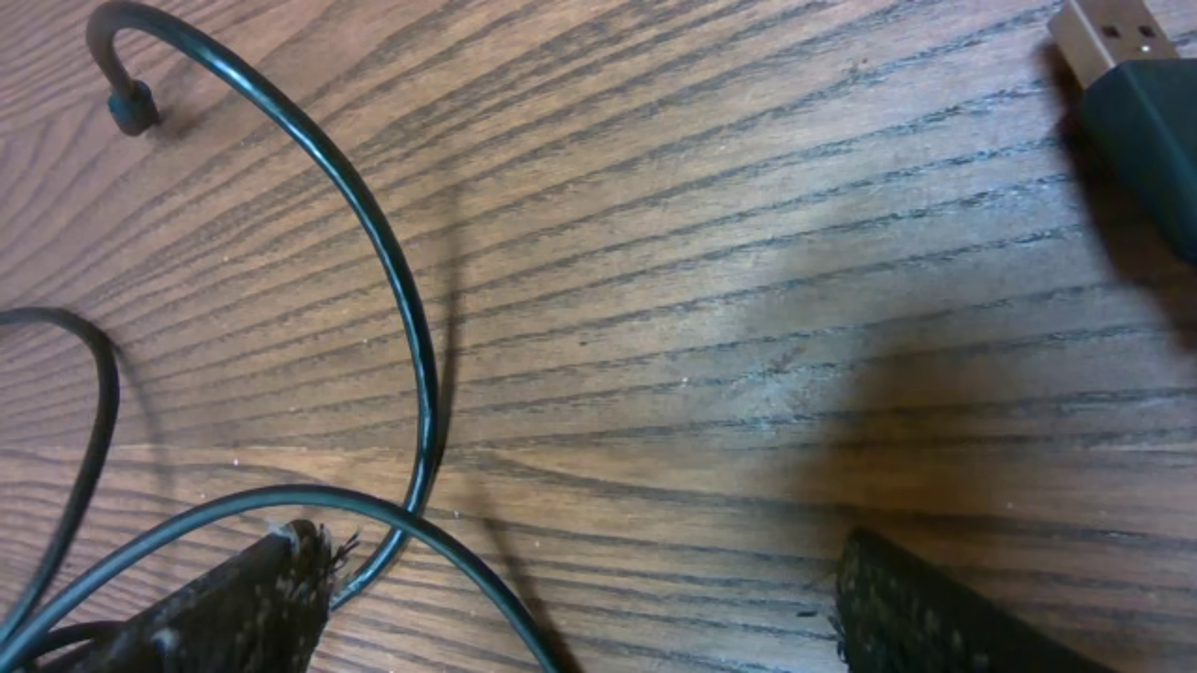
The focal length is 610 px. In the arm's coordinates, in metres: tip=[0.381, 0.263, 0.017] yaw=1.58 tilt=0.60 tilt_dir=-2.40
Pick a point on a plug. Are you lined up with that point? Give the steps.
Plug: at (1136, 77)
Spot straight below the gripper: (646, 514)
Offset right in the image ≈ 0.070 m
Offset up in the image ≈ 0.067 m
Image right, in the arm's axes = (cos(yaw), sin(yaw)) = (cos(1.58), sin(1.58)) = (-0.009, 1.000)
Image up, in the arm's axes = (-sin(yaw), cos(yaw)) = (-1.000, -0.009)
Move = offset right × image right + offset up × image up = 0.070 × (-0.009, 1.000) + 0.067 × (-1.000, -0.009) = (-0.068, 0.069) m
Target = tip + move = (0.381, 0.263) + (-0.068, 0.069) = (0.313, 0.332) m
Length of the move = √((-0.068)² + 0.069²) = 0.097 m
Lined up (within 0.02 m)? 0.097 ≥ 0.02, so no
